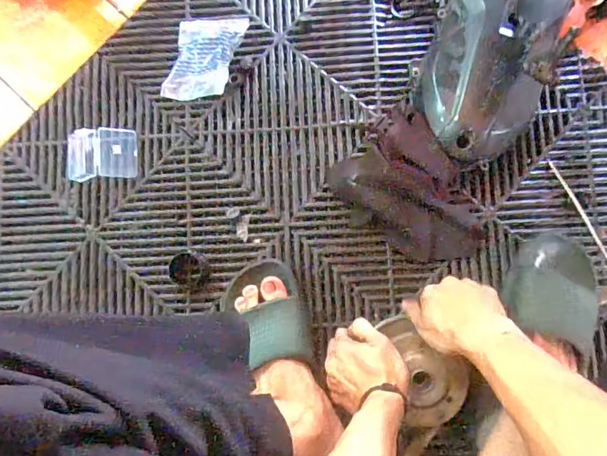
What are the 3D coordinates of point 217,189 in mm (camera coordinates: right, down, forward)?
(-126, -57, 644)

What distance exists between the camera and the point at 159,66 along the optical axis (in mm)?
676

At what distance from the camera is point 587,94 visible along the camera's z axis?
2.039 ft

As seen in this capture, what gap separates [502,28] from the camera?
1.855 feet

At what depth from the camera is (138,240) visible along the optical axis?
2.108 ft

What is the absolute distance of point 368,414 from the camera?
434mm

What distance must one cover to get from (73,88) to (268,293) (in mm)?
432

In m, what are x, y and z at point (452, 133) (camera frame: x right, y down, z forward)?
(0.189, -0.120, 0.559)

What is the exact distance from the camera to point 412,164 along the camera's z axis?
24.08 inches

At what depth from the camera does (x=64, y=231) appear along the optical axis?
650 mm

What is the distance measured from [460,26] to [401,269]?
0.331 meters

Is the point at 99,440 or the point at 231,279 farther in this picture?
the point at 231,279

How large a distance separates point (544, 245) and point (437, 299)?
0.185 m

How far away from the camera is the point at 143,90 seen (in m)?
0.669

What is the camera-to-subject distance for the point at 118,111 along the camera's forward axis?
0.665m

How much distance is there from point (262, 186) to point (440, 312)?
308 mm

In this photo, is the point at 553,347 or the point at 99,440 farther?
the point at 553,347

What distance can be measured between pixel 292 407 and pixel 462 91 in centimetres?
42.9

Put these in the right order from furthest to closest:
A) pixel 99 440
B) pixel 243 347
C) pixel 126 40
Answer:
pixel 126 40 → pixel 243 347 → pixel 99 440

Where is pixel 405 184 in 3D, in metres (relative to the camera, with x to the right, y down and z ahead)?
(0.141, -0.060, 0.612)

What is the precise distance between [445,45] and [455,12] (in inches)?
2.44

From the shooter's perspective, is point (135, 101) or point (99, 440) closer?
point (99, 440)

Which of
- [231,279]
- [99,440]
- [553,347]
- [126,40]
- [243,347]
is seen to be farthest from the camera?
[126,40]
